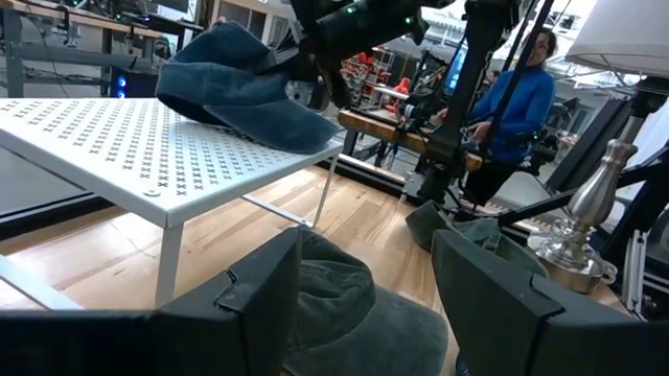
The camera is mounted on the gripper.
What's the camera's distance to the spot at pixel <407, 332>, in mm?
The spot at pixel <407, 332> sits about 306 millimeters away.

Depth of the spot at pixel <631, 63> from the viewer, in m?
Roughly 0.462 meters from the viewpoint.

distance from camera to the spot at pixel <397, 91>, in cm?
About 252.2 centimeters from the camera.

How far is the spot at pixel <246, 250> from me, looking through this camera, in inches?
Depth: 16.7 inches.

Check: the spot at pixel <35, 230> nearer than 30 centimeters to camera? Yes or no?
no

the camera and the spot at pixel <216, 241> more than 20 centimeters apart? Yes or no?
yes

